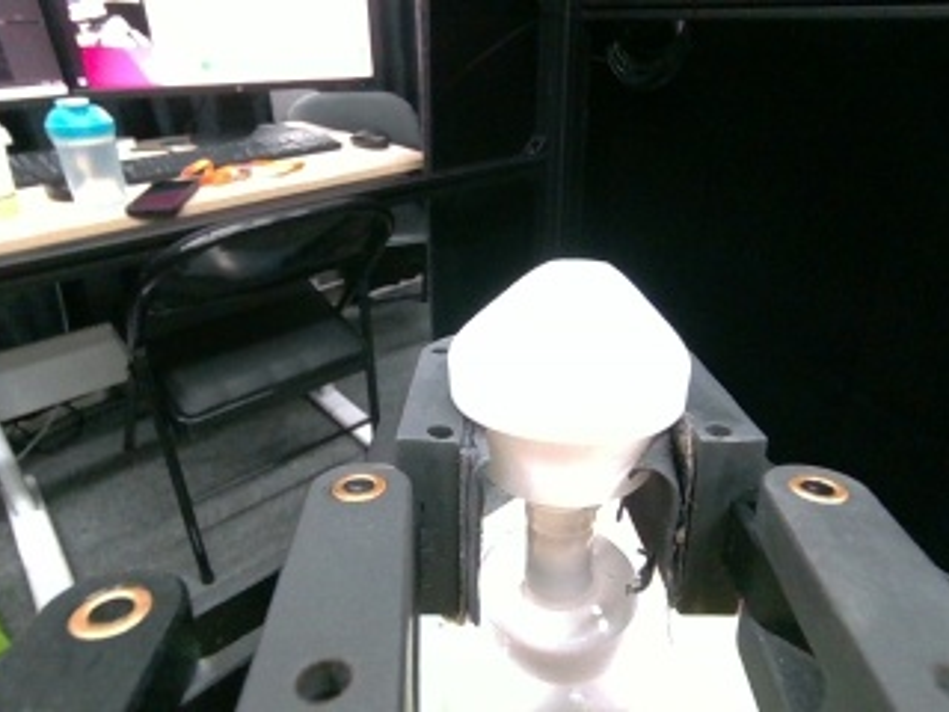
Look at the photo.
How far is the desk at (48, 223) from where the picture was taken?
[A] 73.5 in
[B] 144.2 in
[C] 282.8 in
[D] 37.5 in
[D]
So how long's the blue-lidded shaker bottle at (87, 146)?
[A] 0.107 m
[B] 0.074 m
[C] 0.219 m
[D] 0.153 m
[D]
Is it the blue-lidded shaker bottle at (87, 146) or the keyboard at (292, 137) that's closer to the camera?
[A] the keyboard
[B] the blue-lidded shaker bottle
[B]
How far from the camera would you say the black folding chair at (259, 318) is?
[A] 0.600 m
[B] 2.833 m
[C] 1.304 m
[C]
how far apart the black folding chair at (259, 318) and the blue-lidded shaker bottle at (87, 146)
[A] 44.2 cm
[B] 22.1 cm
[A]
